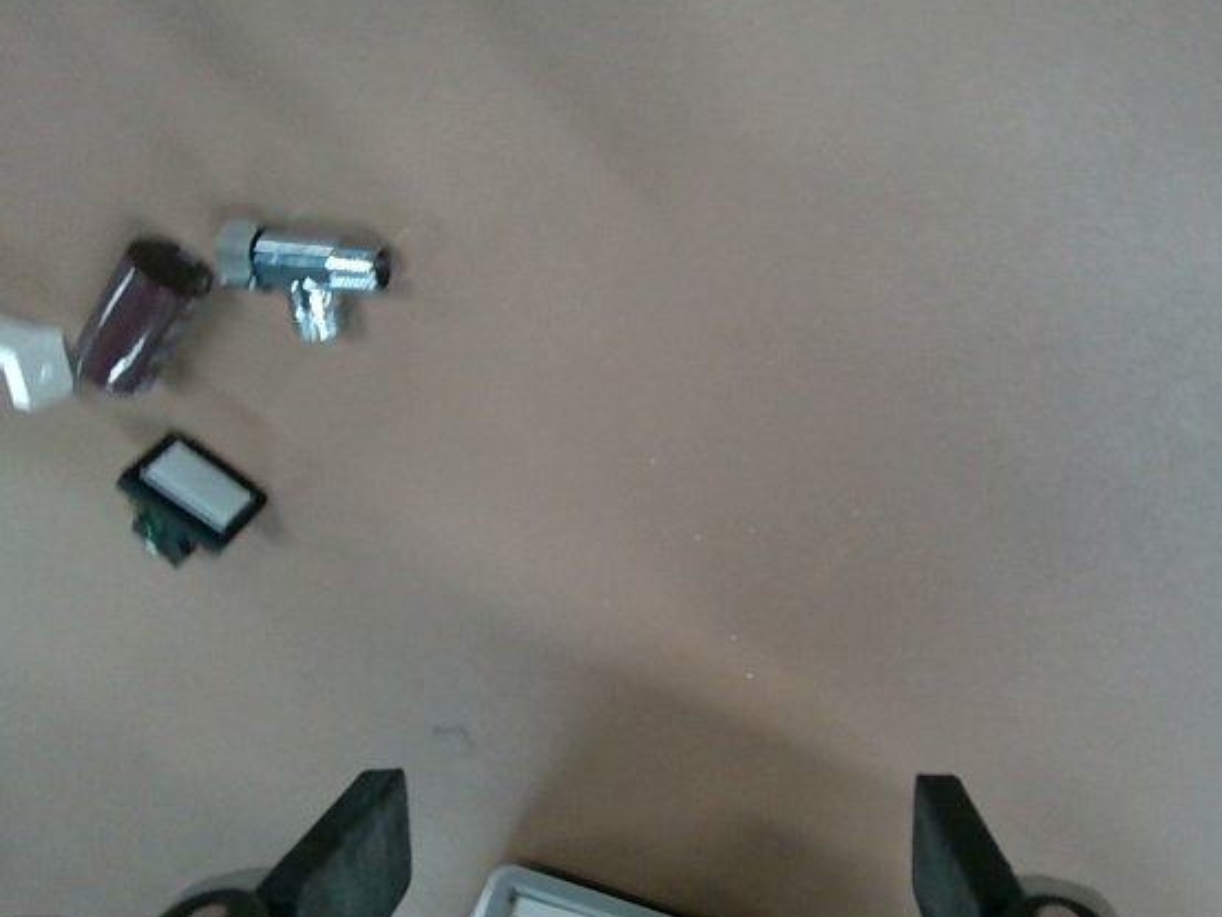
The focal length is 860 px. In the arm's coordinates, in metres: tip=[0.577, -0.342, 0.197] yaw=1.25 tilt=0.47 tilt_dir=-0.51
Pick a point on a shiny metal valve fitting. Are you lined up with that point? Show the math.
Shiny metal valve fitting: pixel (306, 266)
Spot straight below the gripper: (734, 384)
Offset right in the image: about -0.153 m
Offset up in the image: about 0.051 m
Image right, in the arm's axes = (cos(yaw), sin(yaw)) = (cos(1.25), sin(1.25)) = (0.315, 0.949)
Image up, in the arm's axes = (-sin(yaw), cos(yaw)) = (-0.949, 0.315)
Move = offset right * image right + offset up * image up = -0.153 * (0.315, 0.949) + 0.051 * (-0.949, 0.315) = (-0.097, -0.129) m
Target = tip + move = (0.577, -0.342) + (-0.097, -0.129) = (0.480, -0.471) m
Distance to move = sqrt((-0.097)^2 + (-0.129)^2) = 0.161 m
Lined up (within 0.02 m)? 0.161 >= 0.02, so no
